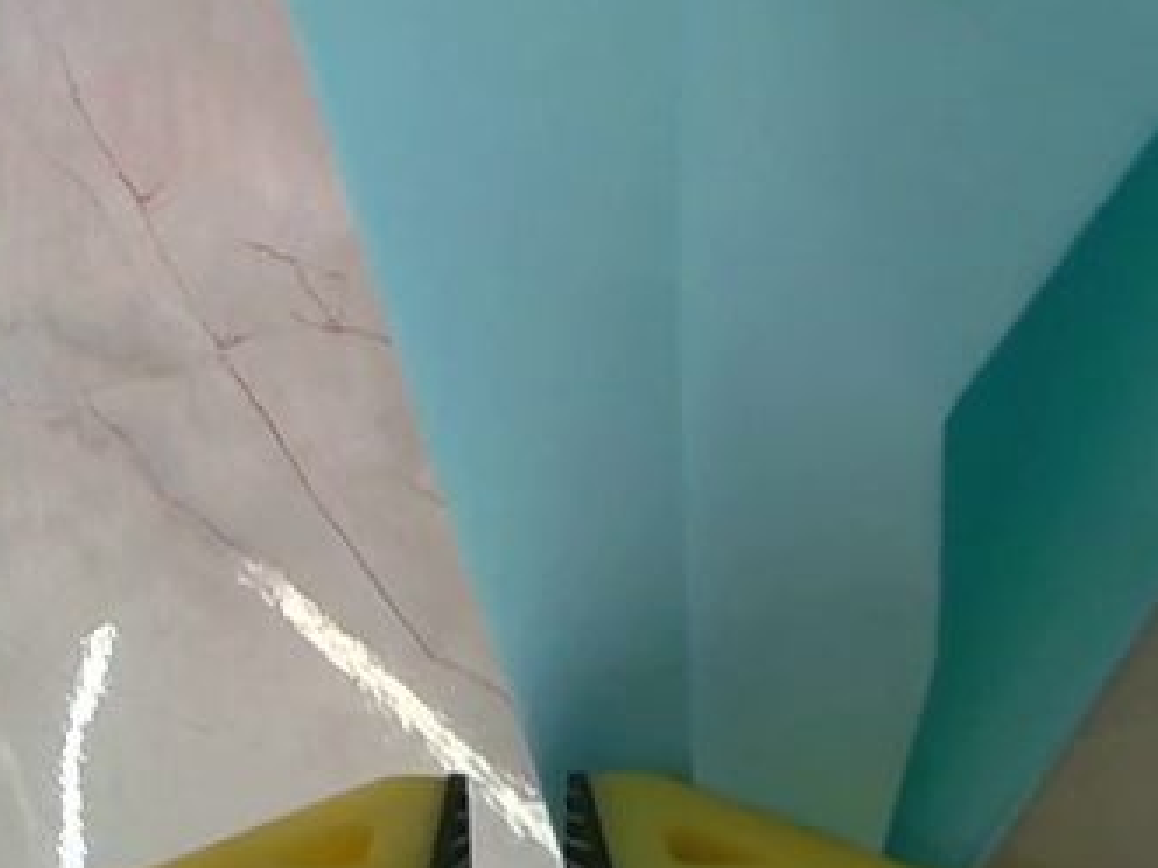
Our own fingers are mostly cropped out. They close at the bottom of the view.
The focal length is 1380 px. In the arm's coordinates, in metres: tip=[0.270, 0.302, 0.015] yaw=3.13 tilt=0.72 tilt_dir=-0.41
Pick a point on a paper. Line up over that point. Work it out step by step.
Paper: at (865, 117)
Where the gripper would land: (565, 813)
Offset right in the image ≈ 0.020 m
Offset up in the image ≈ 0.049 m
Image right, in the arm's axes = (cos(yaw), sin(yaw)) = (cos(3.13), sin(3.13)) = (-1.000, 0.012)
Image up, in the arm's axes = (-sin(yaw), cos(yaw)) = (-0.012, -1.000)
Move = offset right * image right + offset up * image up = 0.020 * (-1.000, 0.012) + 0.049 * (-0.012, -1.000) = (-0.021, -0.049) m
Target = tip + move = (0.270, 0.302) + (-0.021, -0.049) = (0.249, 0.253) m
Distance to move = sqrt((-0.021)^2 + (-0.049)^2) = 0.053 m
Lined up before the move (within 0.02 m)? 0.053 >= 0.02, so no
